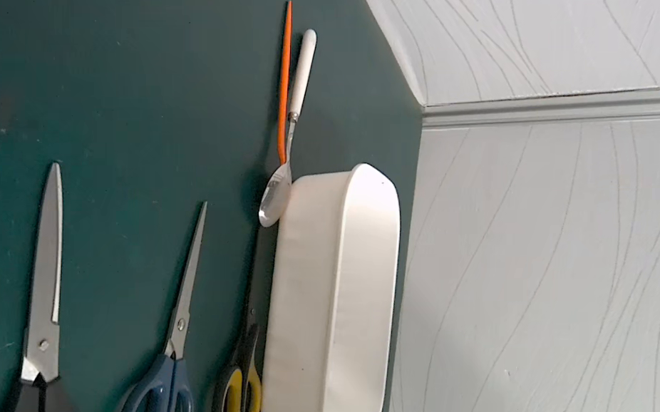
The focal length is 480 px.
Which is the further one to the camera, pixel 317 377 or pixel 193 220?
pixel 317 377

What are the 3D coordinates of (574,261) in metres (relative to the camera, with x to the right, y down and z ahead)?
(0.343, 0.080, 0.795)

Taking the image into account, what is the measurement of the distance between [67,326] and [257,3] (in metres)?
0.27

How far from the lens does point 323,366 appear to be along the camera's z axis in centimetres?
36.7

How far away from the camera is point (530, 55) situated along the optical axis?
735 mm

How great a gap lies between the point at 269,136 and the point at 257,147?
2.1 centimetres

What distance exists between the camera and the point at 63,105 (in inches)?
8.37

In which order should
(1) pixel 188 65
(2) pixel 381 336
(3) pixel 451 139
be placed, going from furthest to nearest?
1. (3) pixel 451 139
2. (2) pixel 381 336
3. (1) pixel 188 65

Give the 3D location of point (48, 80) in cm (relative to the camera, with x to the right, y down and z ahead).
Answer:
(-13.1, -5.5, 20.4)

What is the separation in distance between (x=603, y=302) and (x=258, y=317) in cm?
57.7

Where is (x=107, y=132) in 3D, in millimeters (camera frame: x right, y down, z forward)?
(-119, -37, 239)

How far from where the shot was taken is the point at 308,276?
1.270ft

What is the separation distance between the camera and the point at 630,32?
2.245ft

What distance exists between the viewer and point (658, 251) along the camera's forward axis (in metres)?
0.77

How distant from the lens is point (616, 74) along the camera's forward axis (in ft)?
2.55

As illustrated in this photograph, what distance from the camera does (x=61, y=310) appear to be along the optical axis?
213mm

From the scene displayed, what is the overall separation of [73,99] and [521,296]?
0.73 meters

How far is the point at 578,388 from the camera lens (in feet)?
2.46

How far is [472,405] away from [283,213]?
1.739ft

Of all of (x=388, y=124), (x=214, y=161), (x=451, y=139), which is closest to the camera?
(x=214, y=161)

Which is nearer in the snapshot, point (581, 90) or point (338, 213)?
point (338, 213)

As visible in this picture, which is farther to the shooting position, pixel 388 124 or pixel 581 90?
pixel 581 90

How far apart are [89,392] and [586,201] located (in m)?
0.77
